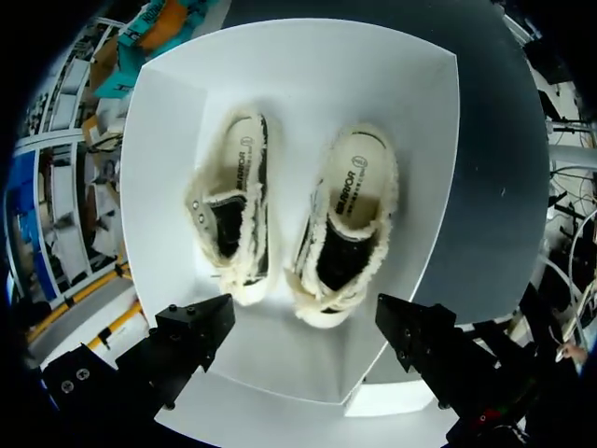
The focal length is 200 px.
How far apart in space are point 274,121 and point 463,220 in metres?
0.298

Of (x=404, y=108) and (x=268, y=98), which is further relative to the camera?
(x=268, y=98)

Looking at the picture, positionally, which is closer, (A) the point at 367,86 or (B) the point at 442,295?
(A) the point at 367,86

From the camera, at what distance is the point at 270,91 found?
0.212 meters

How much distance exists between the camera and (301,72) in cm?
19.8

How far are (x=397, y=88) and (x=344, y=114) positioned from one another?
3.35 inches

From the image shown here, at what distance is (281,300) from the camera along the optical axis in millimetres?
295

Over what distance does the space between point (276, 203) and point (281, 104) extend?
0.443 ft

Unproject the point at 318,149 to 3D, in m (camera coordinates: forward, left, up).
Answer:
(0.229, -0.018, 0.099)

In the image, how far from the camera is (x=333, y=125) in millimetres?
217

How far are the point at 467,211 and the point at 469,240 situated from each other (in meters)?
0.047

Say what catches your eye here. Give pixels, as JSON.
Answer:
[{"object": "shoe", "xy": [349, 225]}]

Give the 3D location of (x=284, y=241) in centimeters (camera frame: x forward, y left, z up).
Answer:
(27.1, 2.6, -1.6)

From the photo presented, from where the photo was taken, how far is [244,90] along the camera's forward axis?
21.3 centimetres

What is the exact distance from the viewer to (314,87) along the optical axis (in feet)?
0.670

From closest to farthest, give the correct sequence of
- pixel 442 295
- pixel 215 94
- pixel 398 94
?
pixel 398 94 → pixel 215 94 → pixel 442 295

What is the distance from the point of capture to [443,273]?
24.6 centimetres

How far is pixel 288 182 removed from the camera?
9.73 inches
